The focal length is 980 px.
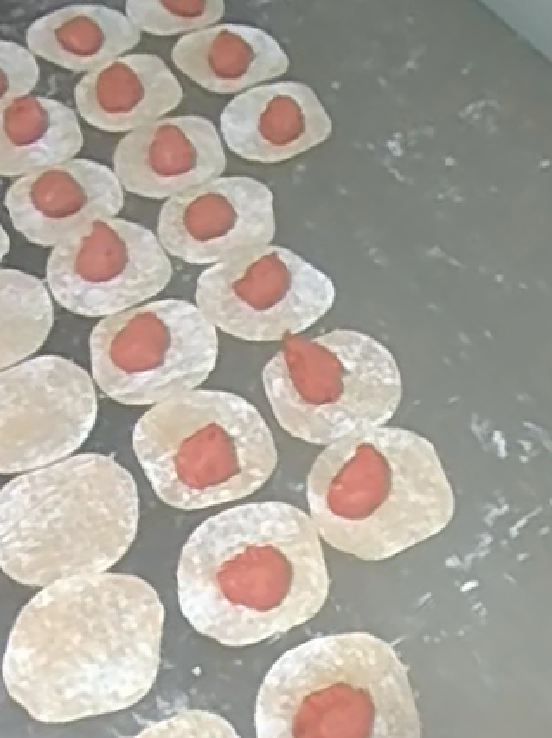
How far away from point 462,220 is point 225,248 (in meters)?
0.174

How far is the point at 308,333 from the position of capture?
0.659 m

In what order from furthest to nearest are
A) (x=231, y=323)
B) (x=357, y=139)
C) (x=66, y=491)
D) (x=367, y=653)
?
(x=357, y=139) → (x=231, y=323) → (x=66, y=491) → (x=367, y=653)

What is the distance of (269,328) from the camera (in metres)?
0.663

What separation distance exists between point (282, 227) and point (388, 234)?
76 mm

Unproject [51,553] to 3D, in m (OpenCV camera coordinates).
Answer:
(-0.132, 0.108, 0.563)

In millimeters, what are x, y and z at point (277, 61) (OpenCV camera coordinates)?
(1, -250, 818)

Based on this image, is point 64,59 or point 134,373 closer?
point 134,373

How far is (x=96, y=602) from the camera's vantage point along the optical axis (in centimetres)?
54.5

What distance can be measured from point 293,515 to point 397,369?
0.128 metres

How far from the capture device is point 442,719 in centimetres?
50.7

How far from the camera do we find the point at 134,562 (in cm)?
55.9

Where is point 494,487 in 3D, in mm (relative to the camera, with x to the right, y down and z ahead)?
(130, 72, 590)

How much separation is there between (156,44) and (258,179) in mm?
176

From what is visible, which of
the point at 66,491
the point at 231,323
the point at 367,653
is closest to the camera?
the point at 367,653

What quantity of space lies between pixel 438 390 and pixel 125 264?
23.7 centimetres

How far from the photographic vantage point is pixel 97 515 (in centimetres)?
57.9

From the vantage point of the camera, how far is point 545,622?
53.8cm

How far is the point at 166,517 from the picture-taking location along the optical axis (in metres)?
0.579

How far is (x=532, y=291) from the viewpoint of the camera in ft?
2.234

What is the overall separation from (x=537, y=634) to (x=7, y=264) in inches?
16.97

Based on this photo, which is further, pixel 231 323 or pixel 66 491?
pixel 231 323

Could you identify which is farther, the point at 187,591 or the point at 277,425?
the point at 277,425
